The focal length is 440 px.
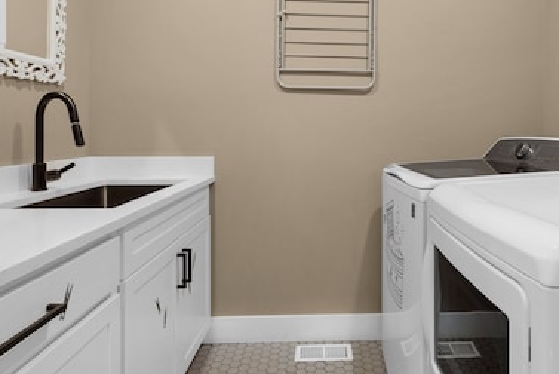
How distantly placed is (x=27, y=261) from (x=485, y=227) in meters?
0.83

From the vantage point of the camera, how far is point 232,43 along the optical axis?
7.24 feet

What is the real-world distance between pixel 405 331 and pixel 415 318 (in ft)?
0.53

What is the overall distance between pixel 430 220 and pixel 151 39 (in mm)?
1696

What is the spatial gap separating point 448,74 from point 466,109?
8.0 inches

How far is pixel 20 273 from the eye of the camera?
81 cm

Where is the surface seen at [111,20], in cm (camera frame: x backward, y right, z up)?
(-224, -84, 85)

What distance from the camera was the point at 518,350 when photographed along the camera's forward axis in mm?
703

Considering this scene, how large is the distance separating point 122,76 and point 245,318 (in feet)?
4.55

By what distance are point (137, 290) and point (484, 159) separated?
5.09ft

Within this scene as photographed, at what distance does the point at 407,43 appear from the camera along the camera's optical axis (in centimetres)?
215

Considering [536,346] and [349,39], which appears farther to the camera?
[349,39]

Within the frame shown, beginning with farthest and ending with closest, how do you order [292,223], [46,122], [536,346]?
1. [292,223]
2. [46,122]
3. [536,346]

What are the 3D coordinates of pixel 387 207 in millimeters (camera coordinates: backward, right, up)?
(-1849, 471, -82)

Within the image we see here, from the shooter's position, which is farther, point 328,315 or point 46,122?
point 328,315

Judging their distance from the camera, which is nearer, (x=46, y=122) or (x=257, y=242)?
(x=46, y=122)

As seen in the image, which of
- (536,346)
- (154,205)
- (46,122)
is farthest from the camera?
(46,122)

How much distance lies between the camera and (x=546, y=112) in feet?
6.98

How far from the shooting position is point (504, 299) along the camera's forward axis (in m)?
0.74

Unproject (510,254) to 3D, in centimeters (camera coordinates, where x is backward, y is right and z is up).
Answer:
(-71, 39, -11)

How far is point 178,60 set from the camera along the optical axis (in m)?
2.24

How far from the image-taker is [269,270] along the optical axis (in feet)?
7.70

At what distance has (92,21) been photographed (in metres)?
2.25
